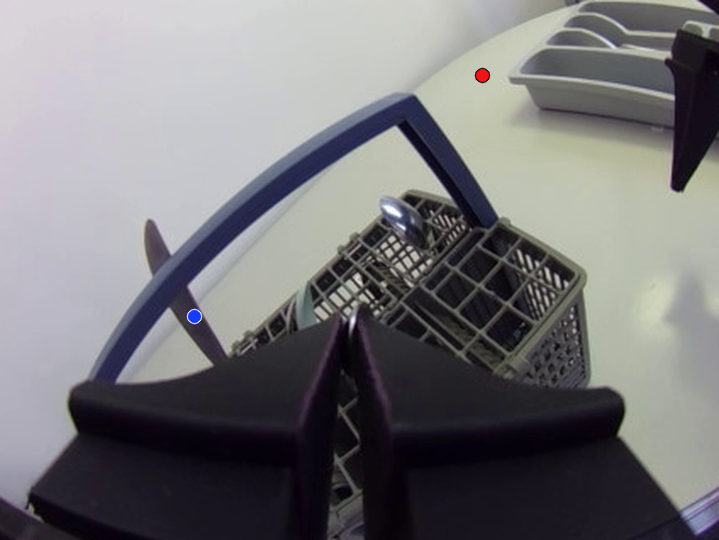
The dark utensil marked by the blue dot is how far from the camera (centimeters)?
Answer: 18.9 cm
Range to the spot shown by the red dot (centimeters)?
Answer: 57.8 cm
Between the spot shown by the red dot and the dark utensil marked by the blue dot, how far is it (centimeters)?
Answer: 60.8 cm
